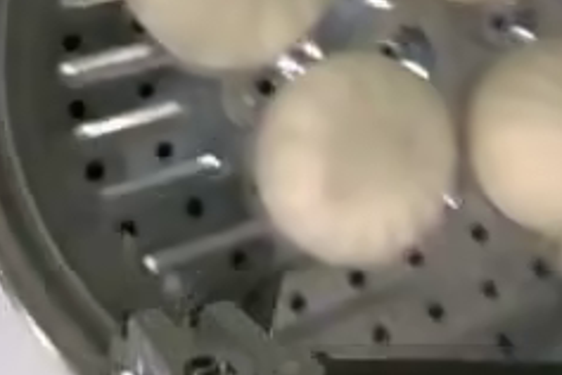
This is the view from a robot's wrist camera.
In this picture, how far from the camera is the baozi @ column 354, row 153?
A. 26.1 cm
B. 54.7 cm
A.

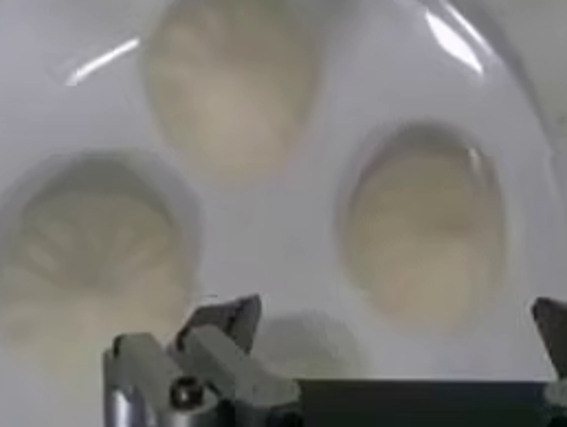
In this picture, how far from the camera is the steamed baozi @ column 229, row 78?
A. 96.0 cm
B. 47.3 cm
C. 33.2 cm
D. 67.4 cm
C.

